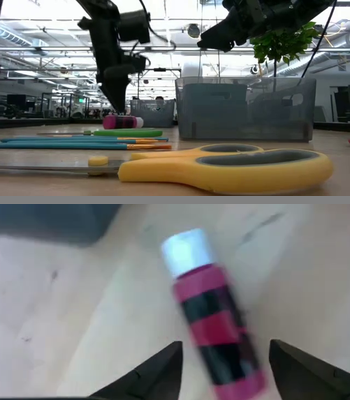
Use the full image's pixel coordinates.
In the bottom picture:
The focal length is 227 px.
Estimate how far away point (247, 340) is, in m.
0.14
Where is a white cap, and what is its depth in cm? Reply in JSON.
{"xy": [186, 250], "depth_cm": 13.5}
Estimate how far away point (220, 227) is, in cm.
15.1
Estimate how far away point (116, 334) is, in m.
0.17
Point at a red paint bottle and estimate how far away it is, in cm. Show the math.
Position in the image: (212, 331)
Opposite edges: (189, 326), (237, 307)
Size in pixels = sqrt((237 - 189)**2 + (326 - 307)**2) = 52 px
Physical size ~ 3.2 cm
Depth = focal length * physical size / size in pixels = 227 * 3.2 / 52 = 14.0 cm
